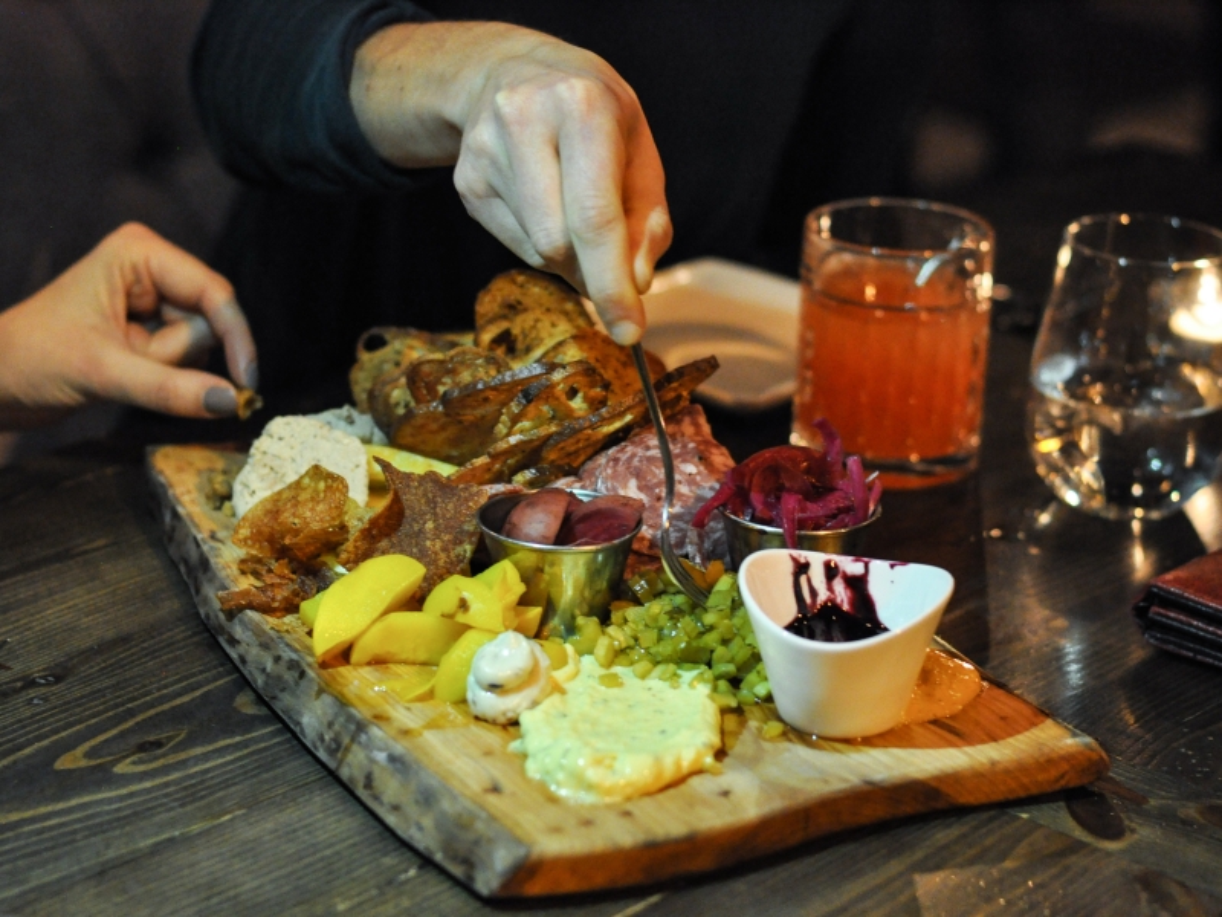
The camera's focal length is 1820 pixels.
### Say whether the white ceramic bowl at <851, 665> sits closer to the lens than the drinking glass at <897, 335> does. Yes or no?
yes

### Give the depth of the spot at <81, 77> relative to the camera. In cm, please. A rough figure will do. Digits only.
88

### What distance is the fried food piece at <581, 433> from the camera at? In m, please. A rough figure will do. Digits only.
0.63

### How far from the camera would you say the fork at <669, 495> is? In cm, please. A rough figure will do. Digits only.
60

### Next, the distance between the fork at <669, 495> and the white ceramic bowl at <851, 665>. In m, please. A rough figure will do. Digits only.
0.11

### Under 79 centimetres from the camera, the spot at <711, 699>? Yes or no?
yes

